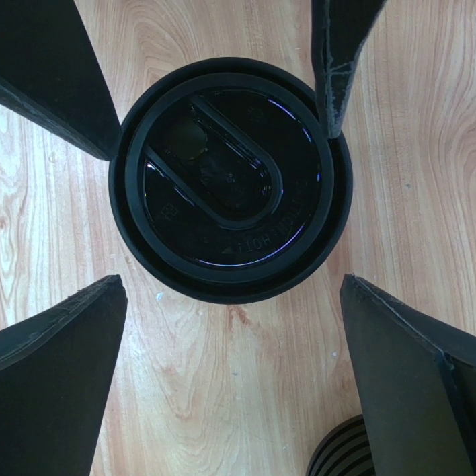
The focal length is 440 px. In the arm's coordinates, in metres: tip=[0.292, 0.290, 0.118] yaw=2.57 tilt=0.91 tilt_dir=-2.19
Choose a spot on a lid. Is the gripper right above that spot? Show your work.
Lid: at (230, 179)
Where the gripper would land: (234, 290)
Error right in the image ≈ -0.001 m
Error up in the image ≈ 0.037 m
Image right, in the arm's axes = (cos(yaw), sin(yaw)) = (cos(2.57), sin(2.57)) = (-0.841, 0.541)
Image up, in the arm's axes = (-sin(yaw), cos(yaw)) = (-0.541, -0.841)
Move = error right * image right + error up * image up = -0.001 * (-0.841, 0.541) + 0.037 * (-0.541, -0.841) = (-0.019, -0.032) m
Goal = tip + move = (0.292, 0.290) + (-0.019, -0.032) = (0.273, 0.258) m
Length of the move = sqrt((-0.019)^2 + (-0.032)^2) = 0.037 m
Lined up (within 0.02 m)? 0.037 >= 0.02, so no
